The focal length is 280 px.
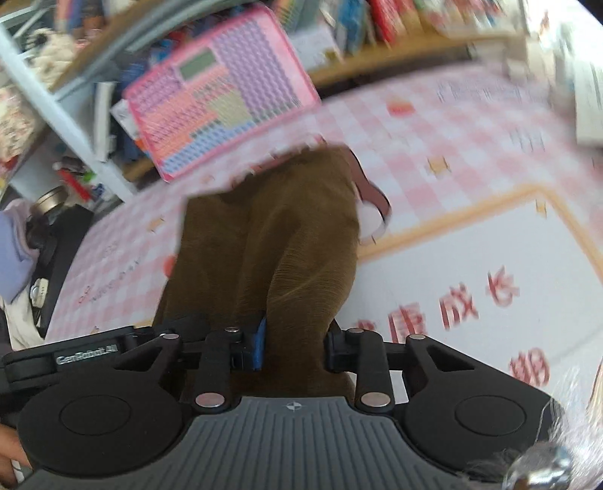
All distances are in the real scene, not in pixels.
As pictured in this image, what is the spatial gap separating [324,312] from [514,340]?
0.433 ft

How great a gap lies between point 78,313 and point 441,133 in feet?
2.002

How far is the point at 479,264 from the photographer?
0.171 m

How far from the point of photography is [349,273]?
0.466 ft

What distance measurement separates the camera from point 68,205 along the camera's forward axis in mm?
616

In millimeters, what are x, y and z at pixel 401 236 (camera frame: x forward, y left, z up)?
(215, -89, 11)

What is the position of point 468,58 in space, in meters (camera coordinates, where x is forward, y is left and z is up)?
(0.519, -0.487, 0.527)

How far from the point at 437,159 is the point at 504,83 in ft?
0.774

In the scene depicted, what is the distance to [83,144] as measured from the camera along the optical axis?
0.434m

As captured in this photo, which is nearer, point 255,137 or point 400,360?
point 400,360

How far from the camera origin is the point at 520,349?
125 mm

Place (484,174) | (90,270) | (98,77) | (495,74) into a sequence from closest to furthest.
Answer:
(484,174) < (495,74) < (90,270) < (98,77)

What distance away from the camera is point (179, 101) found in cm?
41.4

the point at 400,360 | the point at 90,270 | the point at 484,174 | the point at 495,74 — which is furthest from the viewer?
the point at 90,270

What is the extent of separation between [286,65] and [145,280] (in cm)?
38.9

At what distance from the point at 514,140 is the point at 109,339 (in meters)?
0.382

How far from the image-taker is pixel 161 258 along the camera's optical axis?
1.140 feet

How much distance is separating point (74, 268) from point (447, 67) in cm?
86.3

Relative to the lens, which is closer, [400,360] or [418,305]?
[400,360]

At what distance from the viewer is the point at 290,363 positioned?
0.369 ft

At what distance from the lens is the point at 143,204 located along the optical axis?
0.491m

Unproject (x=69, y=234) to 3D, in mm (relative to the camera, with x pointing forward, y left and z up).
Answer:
(553, 565, 42)

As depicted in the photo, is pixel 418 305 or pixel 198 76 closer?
pixel 418 305
